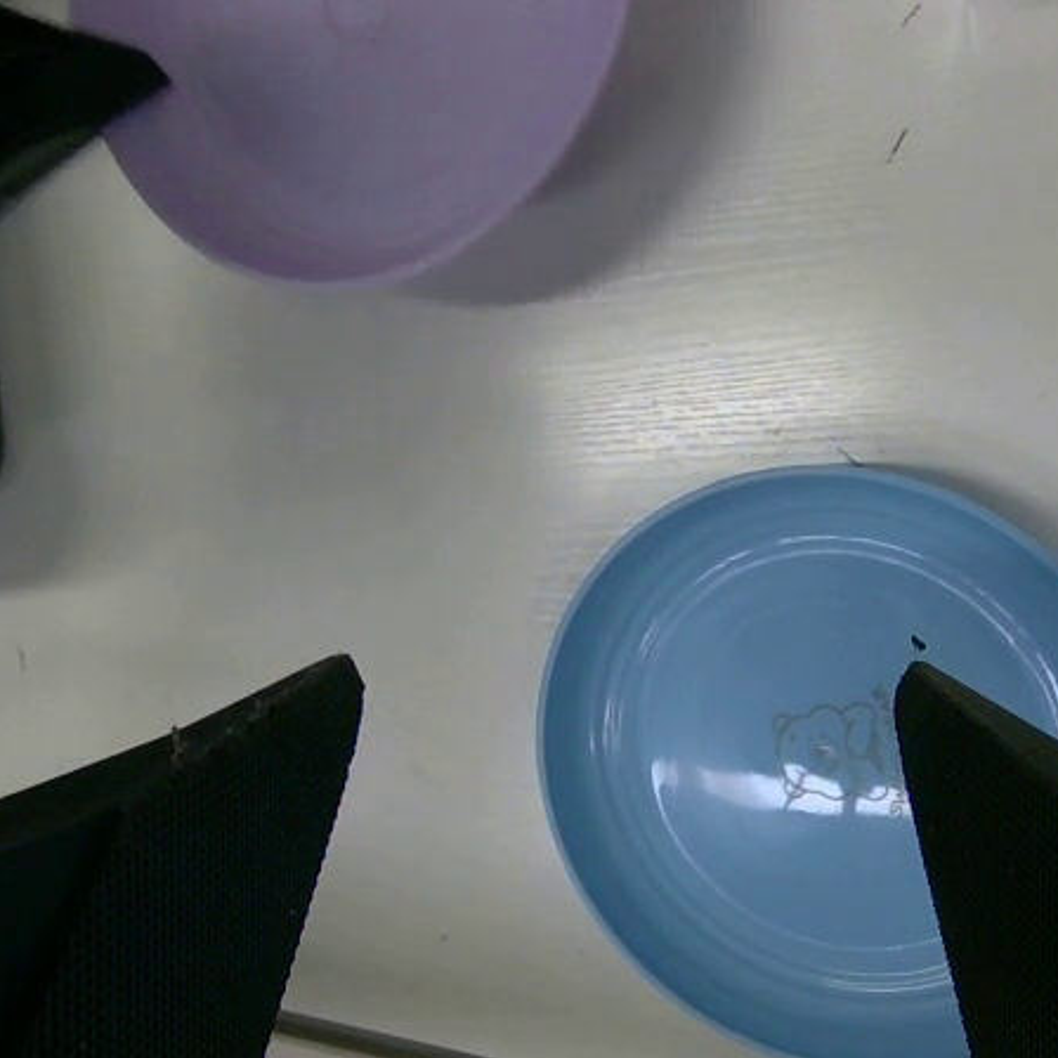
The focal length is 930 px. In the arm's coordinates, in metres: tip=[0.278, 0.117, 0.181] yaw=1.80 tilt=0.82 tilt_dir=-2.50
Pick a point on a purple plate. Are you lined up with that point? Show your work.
Purple plate: at (334, 140)
Going straight down, the gripper lands at: (845, 555)
Offset right in the picture ≈ -0.173 m
Offset up in the picture ≈ 0.138 m
Picture right, in the arm's axes = (cos(yaw), sin(yaw)) = (cos(1.80), sin(1.80)) = (-0.227, 0.974)
Picture up, in the arm's axes = (-sin(yaw), cos(yaw)) = (-0.974, -0.227)
Move = offset right × picture right + offset up × picture up = -0.173 × (-0.227, 0.974) + 0.138 × (-0.974, -0.227) = (-0.095, -0.200) m
Goal = tip + move = (0.278, 0.117) + (-0.095, -0.200) = (0.183, -0.083) m
Length of the move = √((-0.095)² + (-0.200)²) = 0.221 m
Lined up (within 0.02 m)? 0.221 ≥ 0.02, so no
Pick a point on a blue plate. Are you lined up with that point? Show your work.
Blue plate: at (721, 768)
Going straight down, the gripper lands at: (845, 555)
Offset right in the picture ≈ -0.043 m
Offset up in the picture ≈ -0.078 m
Picture right, in the arm's axes = (cos(yaw), sin(yaw)) = (cos(1.80), sin(1.80)) = (-0.227, 0.974)
Picture up, in the arm's axes = (-sin(yaw), cos(yaw)) = (-0.974, -0.227)
Move = offset right × picture right + offset up × picture up = -0.043 × (-0.227, 0.974) + (-0.078) × (-0.974, -0.227) = (0.086, -0.024) m
Goal = tip + move = (0.278, 0.117) + (0.086, -0.024) = (0.364, 0.093) m
Length of the move = √(0.086² + (-0.024)²) = 0.089 m
Lined up (within 0.02 m)? 0.089 ≥ 0.02, so no
